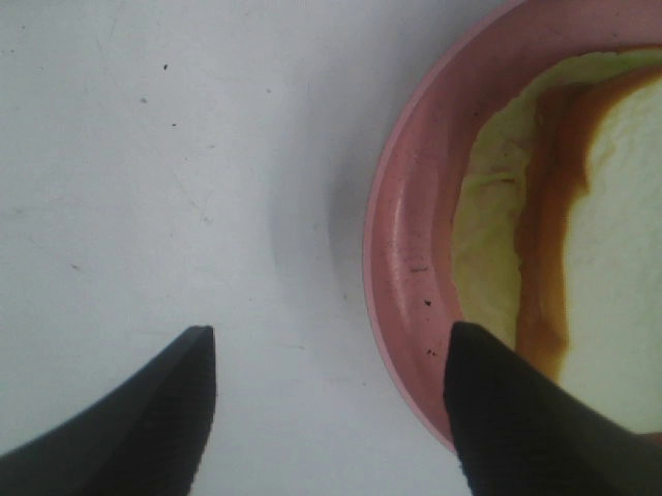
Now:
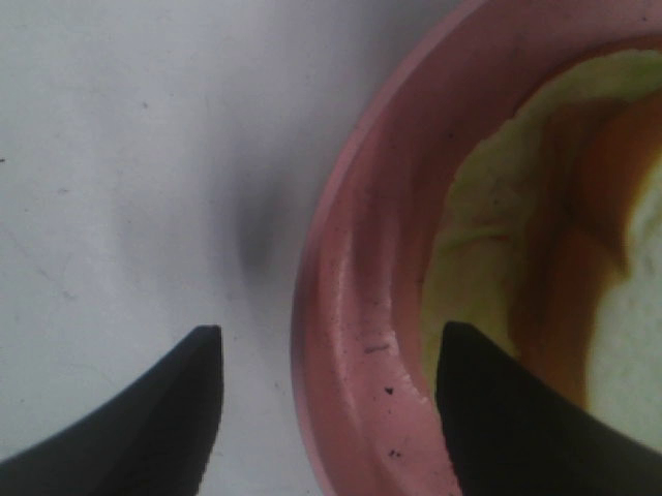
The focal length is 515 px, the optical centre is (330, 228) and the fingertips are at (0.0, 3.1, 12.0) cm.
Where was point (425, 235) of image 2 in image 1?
[456, 182]
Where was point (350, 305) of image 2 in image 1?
[401, 235]
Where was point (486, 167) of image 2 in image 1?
[499, 131]
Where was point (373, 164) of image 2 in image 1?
[422, 130]
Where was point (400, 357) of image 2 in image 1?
[436, 277]
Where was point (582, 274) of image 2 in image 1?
[559, 193]
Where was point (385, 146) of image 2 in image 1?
[430, 116]
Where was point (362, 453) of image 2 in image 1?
[407, 346]
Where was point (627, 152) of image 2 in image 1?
[588, 110]
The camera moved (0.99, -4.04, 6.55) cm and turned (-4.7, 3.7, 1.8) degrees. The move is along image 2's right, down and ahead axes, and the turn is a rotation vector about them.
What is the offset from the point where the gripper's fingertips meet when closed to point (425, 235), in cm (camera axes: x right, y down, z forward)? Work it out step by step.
Same point in image 1: (456, 182)
Lens distortion: small
Without the rotation = (456, 182) rotated by (4.7, -3.7, -1.8) degrees = (420, 136)
Parallax in y = 136 - 235 = -99 px
Pixels from centre = 136 - 228 = -92 px
Depth = (focal length * move down - pixels from centre * move ahead) / parallax = (515 * (-4.04) - (-92) * 6.55) / (-99) = (-2080.6 - (-602.6)) / (-99) = -1478 / (-99) = 14.9 cm
Right of the camera = (x - centre x) * depth / focal length = (425 - 330) * 14.9 / 515 = 2.7 cm
Down from the camera = (y - centre y) * depth / focal length = (235 - 228) * 14.9 / 515 = 0.2 cm
Offset = (right, down, depth) - fingertips = (2.7, 0.2, 14.9) - (0.0, 3.1, 12.0) = (2.7, -2.9, 2.9) cm
Between the fingers? no
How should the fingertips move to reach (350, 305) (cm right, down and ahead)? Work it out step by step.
Same point in image 1: (401, 235)
Lens distortion: small
Without the rotation = (401, 235) rotated by (4.7, -3.7, -1.8) degrees = (367, 191)
Parallax in y = 191 - 305 = -114 px
Pixels from centre = 191 - 228 = -37 px
Depth = (focal length * move down - pixels from centre * move ahead) / parallax = (515 * (-4.04) - (-37) * 6.55) / (-114) = (-2080.6 - (-242.35)) / (-114) = -1838.25 / (-114) = 16.1 cm
Right of the camera = (x - centre x) * depth / focal length = (350 - 330) * 16.1 / 515 = 0.6 cm
Down from the camera = (y - centre y) * depth / focal length = (305 - 228) * 16.1 / 515 = 2.4 cm
Offset = (right, down, depth) - fingertips = (0.6, 2.4, 16.1) - (0.0, 3.1, 12.0) = (0.6, -0.7, 4.1) cm
Between the fingers? no
